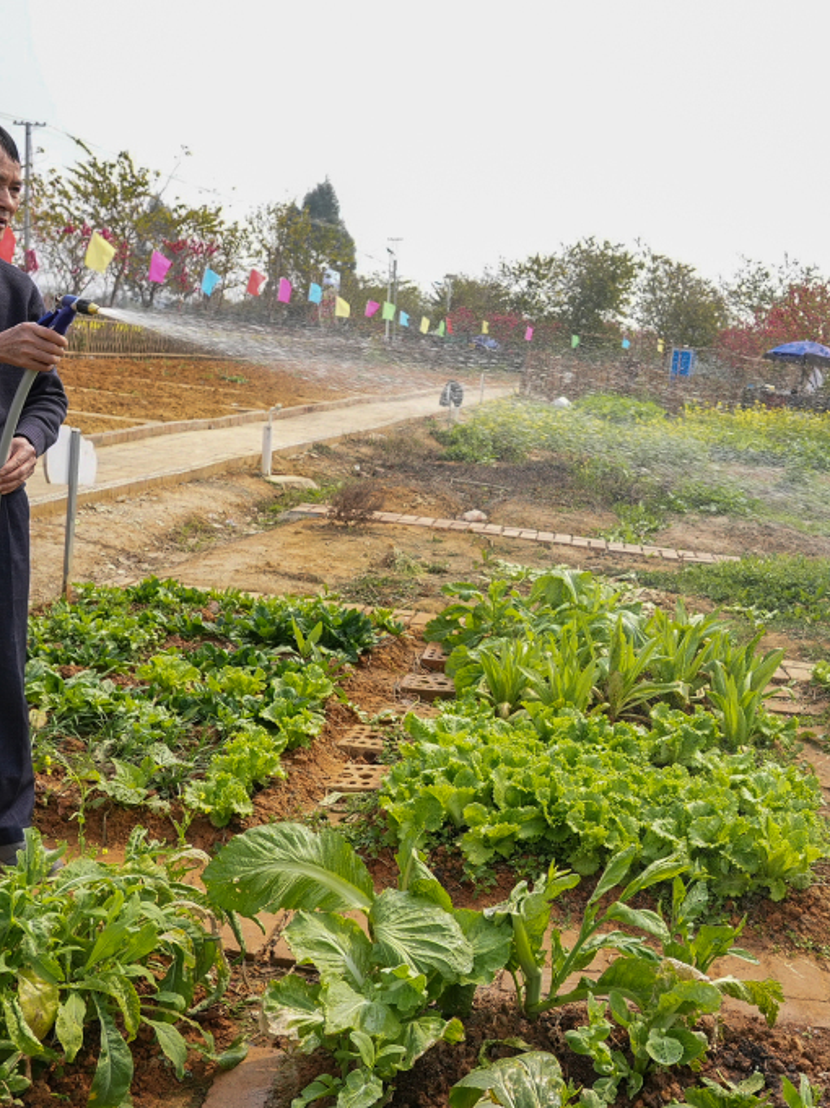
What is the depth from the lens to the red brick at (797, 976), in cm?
257.7
